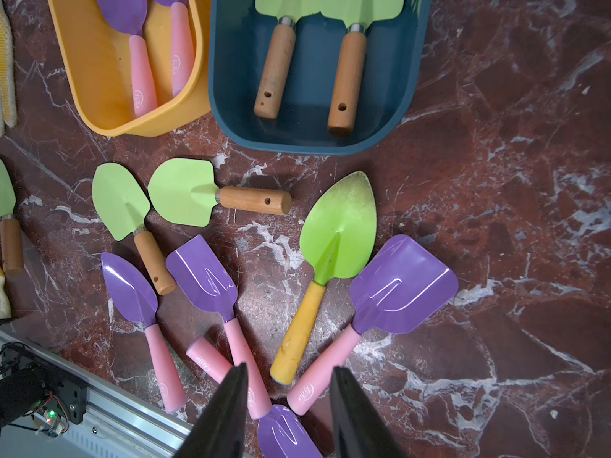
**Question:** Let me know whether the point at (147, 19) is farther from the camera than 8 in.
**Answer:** yes

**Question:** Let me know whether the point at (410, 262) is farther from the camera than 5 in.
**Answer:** yes

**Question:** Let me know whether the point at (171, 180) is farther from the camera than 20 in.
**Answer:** no

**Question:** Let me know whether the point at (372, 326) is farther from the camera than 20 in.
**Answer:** no

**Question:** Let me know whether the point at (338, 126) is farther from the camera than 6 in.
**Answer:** yes

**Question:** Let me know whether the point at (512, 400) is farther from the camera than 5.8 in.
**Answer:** yes

